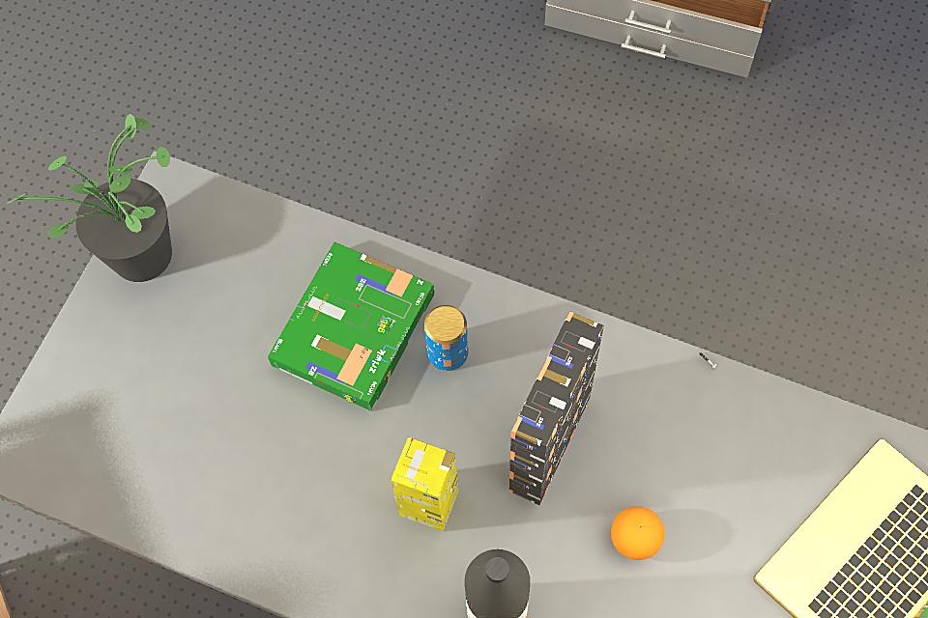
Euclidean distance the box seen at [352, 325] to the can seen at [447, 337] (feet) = 0.6
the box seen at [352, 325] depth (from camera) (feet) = 6.9
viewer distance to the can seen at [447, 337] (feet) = 6.5
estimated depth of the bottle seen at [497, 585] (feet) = 5.5
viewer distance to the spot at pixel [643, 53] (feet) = 10.2
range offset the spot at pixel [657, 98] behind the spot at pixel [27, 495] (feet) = 3.4
